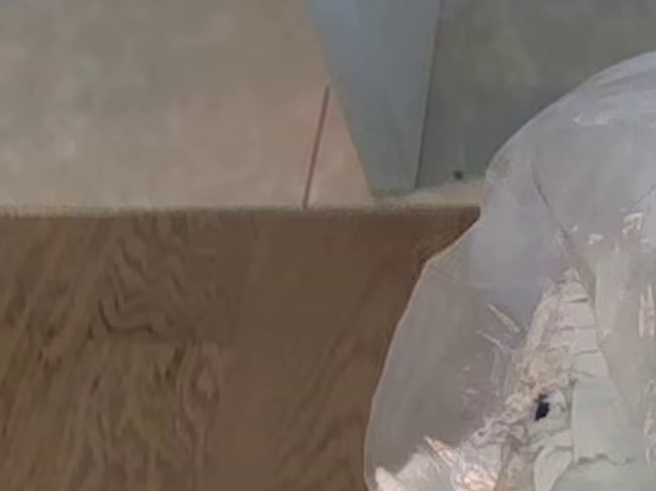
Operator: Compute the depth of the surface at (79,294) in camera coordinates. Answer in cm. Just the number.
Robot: 94.5
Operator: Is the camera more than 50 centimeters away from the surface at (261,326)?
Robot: Yes
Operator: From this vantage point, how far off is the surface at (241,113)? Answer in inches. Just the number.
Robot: 40.3
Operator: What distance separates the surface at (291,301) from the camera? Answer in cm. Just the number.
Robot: 88.4
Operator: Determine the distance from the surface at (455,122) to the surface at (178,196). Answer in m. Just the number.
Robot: 0.268
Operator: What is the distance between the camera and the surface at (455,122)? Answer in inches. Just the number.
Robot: 37.5
